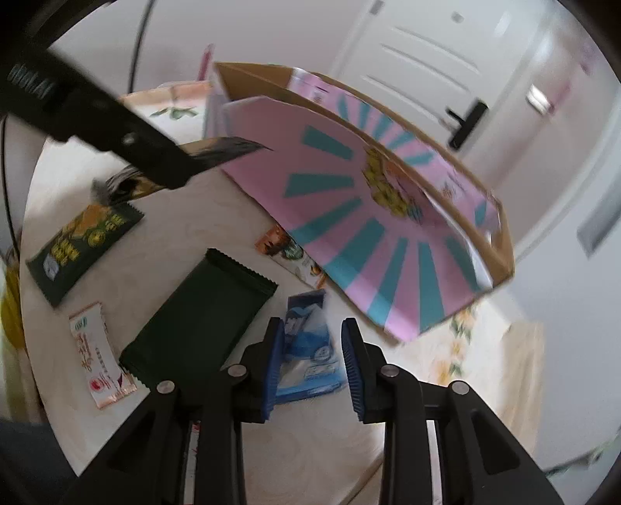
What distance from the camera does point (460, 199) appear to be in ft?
0.738

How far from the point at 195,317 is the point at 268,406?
73mm

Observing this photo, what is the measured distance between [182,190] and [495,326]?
1.259 ft

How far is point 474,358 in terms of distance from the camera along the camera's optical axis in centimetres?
18.8

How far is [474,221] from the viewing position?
0.222m

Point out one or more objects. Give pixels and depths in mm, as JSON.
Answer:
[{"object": "dark green packet", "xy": [202, 315], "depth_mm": 118}, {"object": "blue packet", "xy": [309, 350], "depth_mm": 109}]

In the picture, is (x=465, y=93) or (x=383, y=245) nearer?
(x=383, y=245)

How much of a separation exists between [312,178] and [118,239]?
143 mm

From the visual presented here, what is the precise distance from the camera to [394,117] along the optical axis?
0.235 m

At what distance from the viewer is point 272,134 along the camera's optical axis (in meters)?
0.152

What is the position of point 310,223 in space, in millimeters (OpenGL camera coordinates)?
(0, 31, -176)

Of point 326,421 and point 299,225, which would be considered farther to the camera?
point 299,225

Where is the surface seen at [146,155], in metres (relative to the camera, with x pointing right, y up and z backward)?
(-0.062, 0.041, -0.067)

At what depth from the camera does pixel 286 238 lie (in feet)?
0.590

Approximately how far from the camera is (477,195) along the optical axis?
0.689 feet

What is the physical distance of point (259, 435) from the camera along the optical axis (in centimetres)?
9.5

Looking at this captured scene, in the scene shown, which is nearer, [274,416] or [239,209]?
[274,416]

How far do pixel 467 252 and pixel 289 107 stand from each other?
13.6 centimetres
